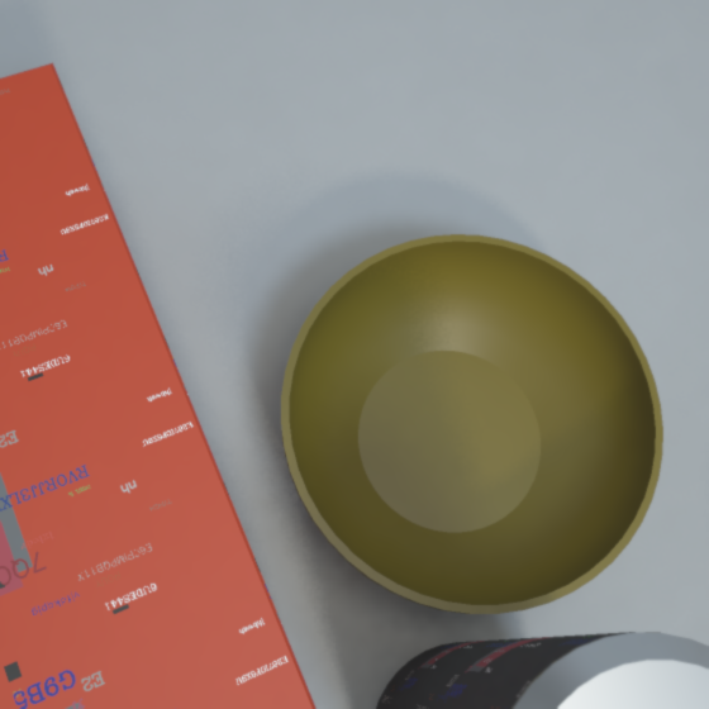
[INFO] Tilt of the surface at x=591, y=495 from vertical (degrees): 41
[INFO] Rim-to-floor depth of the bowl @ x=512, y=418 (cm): 3
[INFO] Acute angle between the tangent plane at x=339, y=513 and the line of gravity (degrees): 42
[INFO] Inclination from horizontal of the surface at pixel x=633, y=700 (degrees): 0
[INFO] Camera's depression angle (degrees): 71
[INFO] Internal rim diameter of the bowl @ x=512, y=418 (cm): 10
